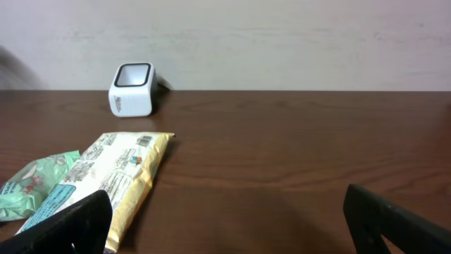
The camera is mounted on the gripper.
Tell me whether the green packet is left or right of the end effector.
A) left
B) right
A)
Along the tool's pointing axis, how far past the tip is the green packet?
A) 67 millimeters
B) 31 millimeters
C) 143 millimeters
C)
